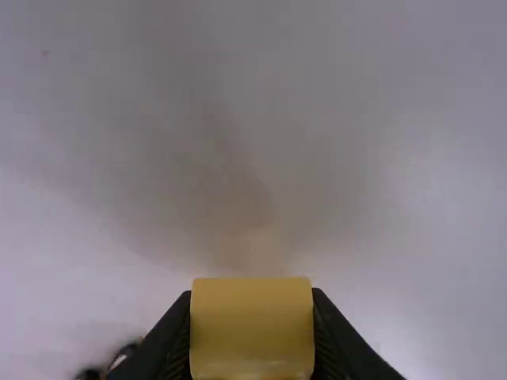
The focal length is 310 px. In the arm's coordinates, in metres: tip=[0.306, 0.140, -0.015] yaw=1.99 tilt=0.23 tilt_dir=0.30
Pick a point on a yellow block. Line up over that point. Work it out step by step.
Yellow block: pixel (234, 340)
Where the gripper would land: (258, 248)
Offset right in the picture ≈ -0.004 m
Offset up in the picture ≈ 0.024 m (measured in the arm's xy plane; from this camera angle, the point appears below the landing spot)
Picture right, in the arm's axes = (cos(yaw), sin(yaw)) = (cos(1.99), sin(1.99)) = (-0.407, 0.913)
Picture up, in the arm's axes = (-sin(yaw), cos(yaw)) = (-0.913, -0.407)
Move = offset right × picture right + offset up × picture up = -0.004 × (-0.407, 0.913) + 0.024 × (-0.913, -0.407) = (-0.020, -0.013) m
Target = tip + move = (0.306, 0.140) + (-0.020, -0.013) = (0.286, 0.127) m
Length of the move = √((-0.020)² + (-0.013)²) = 0.024 m
Lined up before the move (within 0.02 m)? 0.024 ≥ 0.02, so no
